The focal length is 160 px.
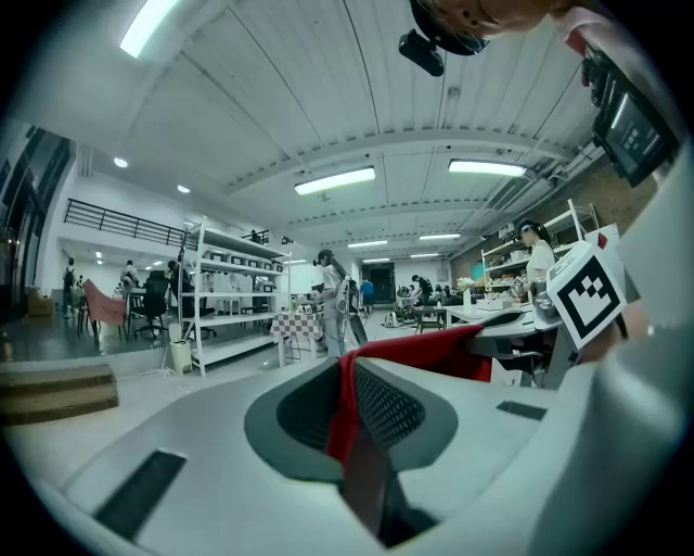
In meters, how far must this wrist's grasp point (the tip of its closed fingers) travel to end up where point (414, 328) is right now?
4.57

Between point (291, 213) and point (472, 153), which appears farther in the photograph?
point (291, 213)

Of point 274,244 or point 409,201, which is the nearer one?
point 409,201

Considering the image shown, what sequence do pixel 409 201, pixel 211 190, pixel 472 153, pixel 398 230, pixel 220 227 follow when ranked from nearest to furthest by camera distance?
1. pixel 472 153
2. pixel 211 190
3. pixel 409 201
4. pixel 398 230
5. pixel 220 227

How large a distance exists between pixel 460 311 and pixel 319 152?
8.421 ft

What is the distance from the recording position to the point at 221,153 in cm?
162.8

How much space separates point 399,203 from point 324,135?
2323 mm

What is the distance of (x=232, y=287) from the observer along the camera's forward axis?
5.37m

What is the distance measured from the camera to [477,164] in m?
1.56

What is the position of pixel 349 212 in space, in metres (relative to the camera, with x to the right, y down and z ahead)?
(0.101, -1.584, 3.824)

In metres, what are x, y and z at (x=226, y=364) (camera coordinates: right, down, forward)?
(-1.762, 1.284, 1.942)

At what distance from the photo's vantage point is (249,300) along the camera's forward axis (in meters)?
4.92

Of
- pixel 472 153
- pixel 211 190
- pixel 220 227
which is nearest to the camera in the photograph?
pixel 472 153

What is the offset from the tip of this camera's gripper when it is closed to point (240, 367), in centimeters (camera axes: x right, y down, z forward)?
(-150.0, 122.5, 181.2)

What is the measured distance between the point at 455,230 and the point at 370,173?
411.9 centimetres

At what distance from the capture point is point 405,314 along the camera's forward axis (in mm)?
4972

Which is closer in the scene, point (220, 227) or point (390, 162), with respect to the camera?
point (390, 162)

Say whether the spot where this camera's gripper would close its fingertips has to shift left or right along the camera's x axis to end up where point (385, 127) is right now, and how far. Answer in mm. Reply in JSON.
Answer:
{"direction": "right", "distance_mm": 482}

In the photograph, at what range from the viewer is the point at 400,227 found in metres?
4.63

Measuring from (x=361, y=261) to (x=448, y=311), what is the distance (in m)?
4.13

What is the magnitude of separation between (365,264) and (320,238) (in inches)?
72.05

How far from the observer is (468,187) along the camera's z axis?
262.3 centimetres

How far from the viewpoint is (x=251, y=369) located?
191.8cm

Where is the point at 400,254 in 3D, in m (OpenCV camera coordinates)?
(1.786, -0.741, 5.137)

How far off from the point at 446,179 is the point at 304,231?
12.478 ft

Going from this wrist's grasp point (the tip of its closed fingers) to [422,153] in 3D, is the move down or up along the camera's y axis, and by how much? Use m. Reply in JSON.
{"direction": "up", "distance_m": 1.897}

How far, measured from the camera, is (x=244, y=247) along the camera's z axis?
2590mm
